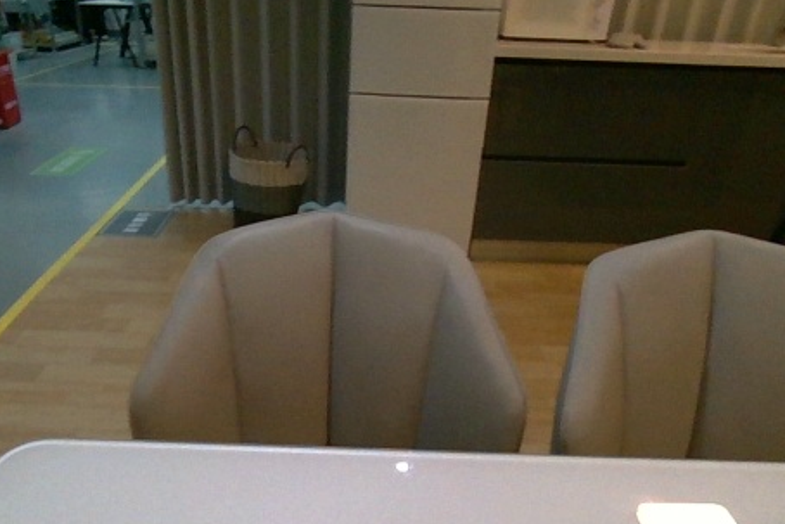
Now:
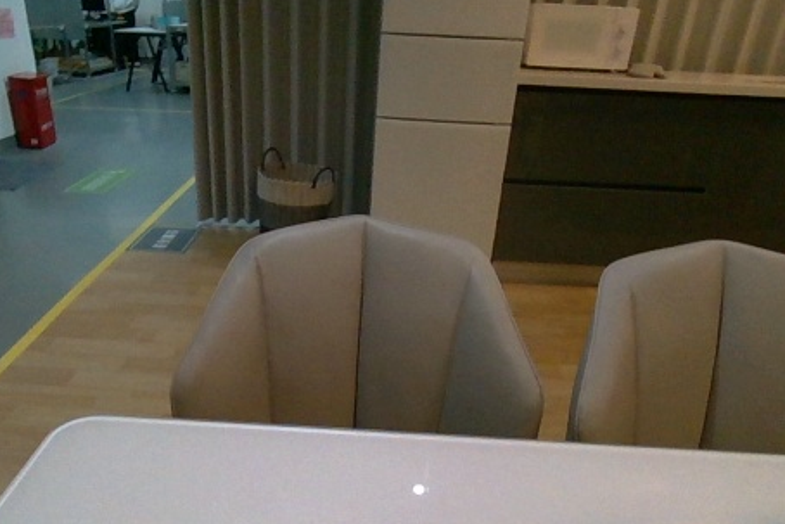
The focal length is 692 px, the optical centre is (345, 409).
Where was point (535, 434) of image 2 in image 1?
[518, 442]
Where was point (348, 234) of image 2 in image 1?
[316, 231]
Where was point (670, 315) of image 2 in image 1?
[658, 311]
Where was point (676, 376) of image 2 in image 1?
[665, 374]
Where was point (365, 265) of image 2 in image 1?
[335, 264]
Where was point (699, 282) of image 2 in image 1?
[688, 275]
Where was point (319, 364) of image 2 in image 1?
[288, 370]
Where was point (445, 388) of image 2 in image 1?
[423, 393]
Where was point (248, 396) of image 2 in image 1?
[214, 408]
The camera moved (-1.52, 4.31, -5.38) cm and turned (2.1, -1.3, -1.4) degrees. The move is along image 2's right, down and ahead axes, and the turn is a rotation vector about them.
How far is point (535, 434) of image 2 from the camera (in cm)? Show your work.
Match in image 1: (518, 442)
Lens distortion: small
Corrected for the turn = (518, 442) rotated by (-2.1, 1.3, 1.4) degrees = (534, 472)
Shift in y = 472 - 434 = 38 px
Pixels from centre = 472 - 409 = 63 px
Depth = (focal length * move down - pixels from centre * move ahead) / shift = (692 * 4.31 - 63 * (-5.38)) / 38 = (2982.52 - (-338.94)) / 38 = 3321.46 / 38 = 87.4 cm
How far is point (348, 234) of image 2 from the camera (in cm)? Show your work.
Match in image 1: (316, 231)
Lens distortion: small
Corrected for the turn = (316, 231) rotated by (-2.1, 1.3, 1.4) degrees = (336, 257)
Shift in y = 257 - 234 = 23 px
Pixels from centre = 257 - 409 = -152 px
Depth = (focal length * move down - pixels from centre * move ahead) / shift = (692 * 4.31 - (-152) * (-5.38)) / 23 = (2982.52 - 817.76) / 23 = 2164.76 / 23 = 94.1 cm
